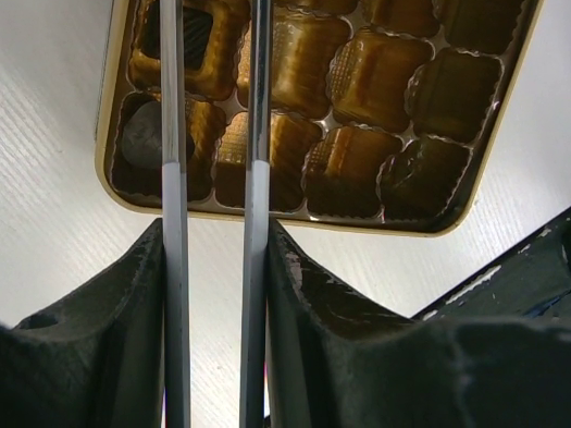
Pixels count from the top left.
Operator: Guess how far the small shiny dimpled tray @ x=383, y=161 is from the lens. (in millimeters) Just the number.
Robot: 222
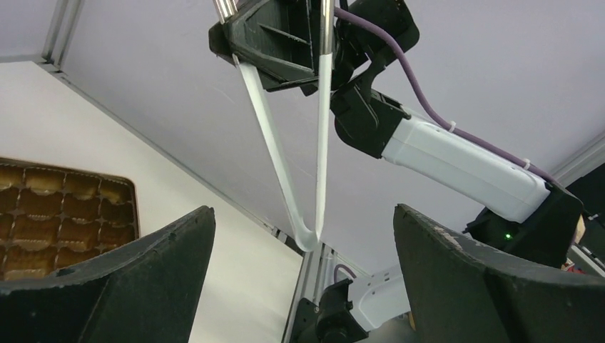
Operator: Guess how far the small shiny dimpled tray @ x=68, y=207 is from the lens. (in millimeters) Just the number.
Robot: 399
